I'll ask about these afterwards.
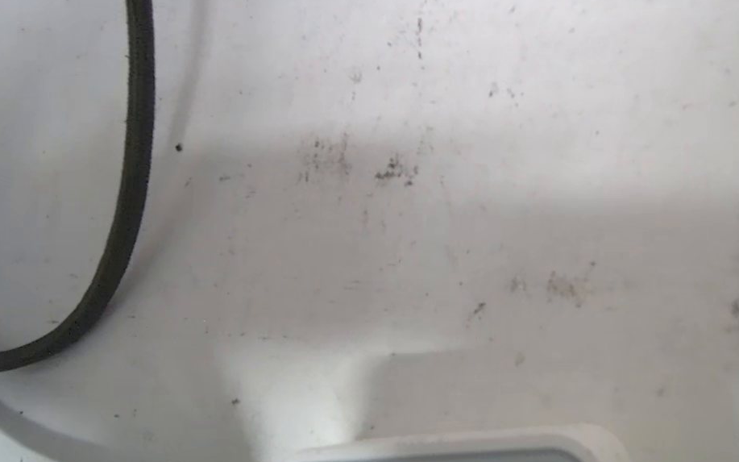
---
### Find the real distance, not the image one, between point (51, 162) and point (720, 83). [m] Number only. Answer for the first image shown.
0.217

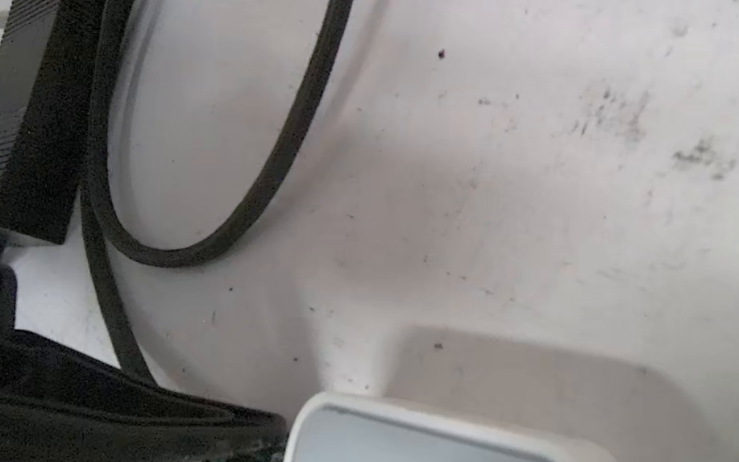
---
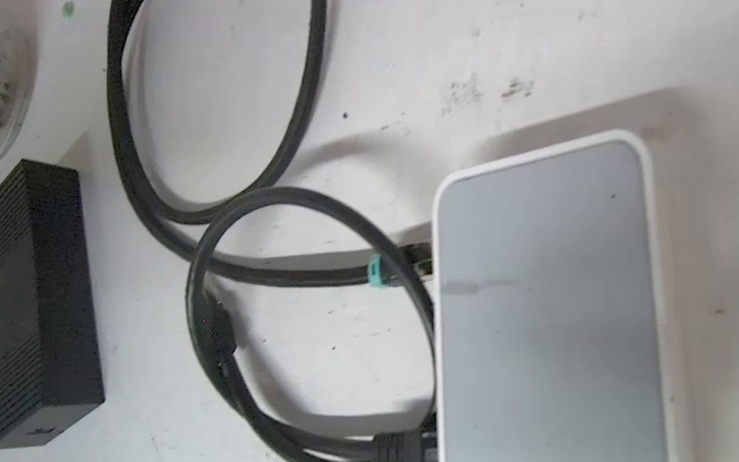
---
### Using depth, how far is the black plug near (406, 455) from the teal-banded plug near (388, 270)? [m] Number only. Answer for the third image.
0.058

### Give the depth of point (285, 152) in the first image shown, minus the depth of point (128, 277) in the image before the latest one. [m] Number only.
-0.075

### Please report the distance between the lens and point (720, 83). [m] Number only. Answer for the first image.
0.096

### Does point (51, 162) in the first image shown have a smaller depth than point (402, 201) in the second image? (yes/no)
No

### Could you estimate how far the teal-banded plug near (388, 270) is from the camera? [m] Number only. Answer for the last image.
0.189

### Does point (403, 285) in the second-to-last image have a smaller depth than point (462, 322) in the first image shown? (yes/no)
No

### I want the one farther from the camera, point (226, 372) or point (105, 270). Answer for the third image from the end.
point (105, 270)

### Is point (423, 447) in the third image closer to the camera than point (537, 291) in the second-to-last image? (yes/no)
No

